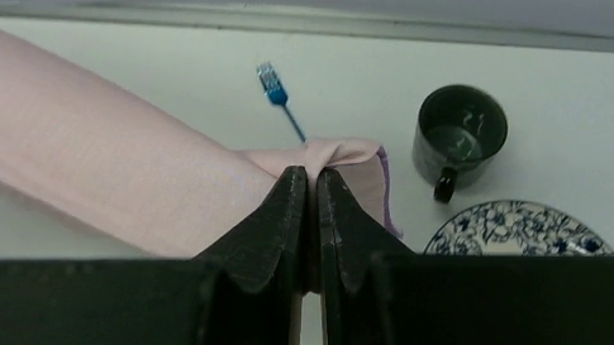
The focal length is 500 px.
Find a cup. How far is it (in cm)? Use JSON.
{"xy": [460, 135], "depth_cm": 56.1}
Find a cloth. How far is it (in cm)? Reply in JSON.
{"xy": [4, 110], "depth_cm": 14.5}
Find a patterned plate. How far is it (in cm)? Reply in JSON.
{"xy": [499, 226], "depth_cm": 52.4}
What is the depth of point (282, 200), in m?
0.113
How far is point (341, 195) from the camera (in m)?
0.116
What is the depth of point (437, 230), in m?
0.533
